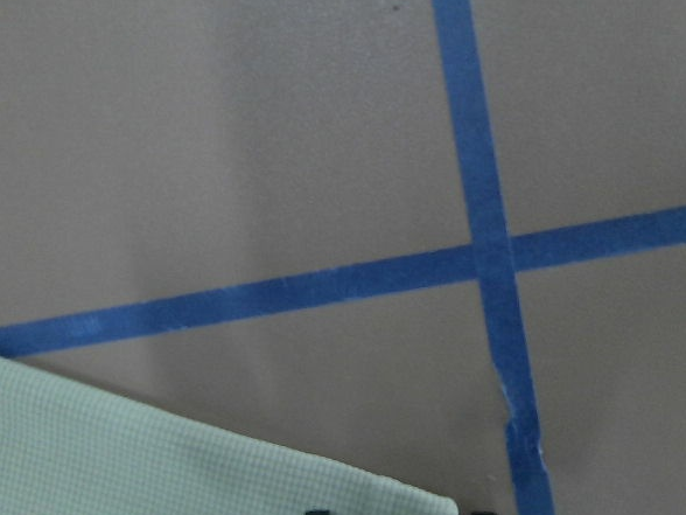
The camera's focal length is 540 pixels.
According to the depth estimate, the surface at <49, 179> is 16 cm from the camera.
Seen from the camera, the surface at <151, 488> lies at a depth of 16 cm.
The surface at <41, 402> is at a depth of 16 cm.
